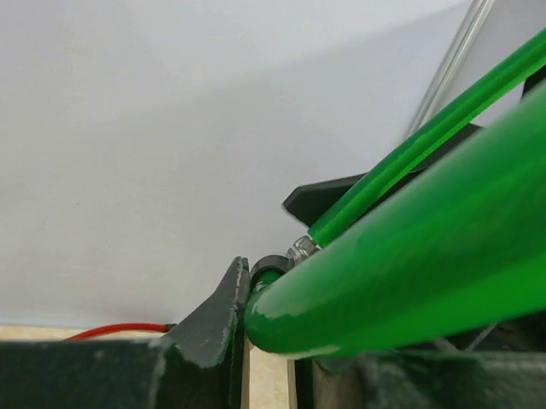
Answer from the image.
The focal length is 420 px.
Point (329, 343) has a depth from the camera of seven centimetres.
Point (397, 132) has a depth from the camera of ninety-seven centimetres.
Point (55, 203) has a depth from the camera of fifty-eight centimetres.
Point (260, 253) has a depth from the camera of eighty-six centimetres.
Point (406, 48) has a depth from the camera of eighty-eight centimetres.
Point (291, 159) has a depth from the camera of eighty-one centimetres.
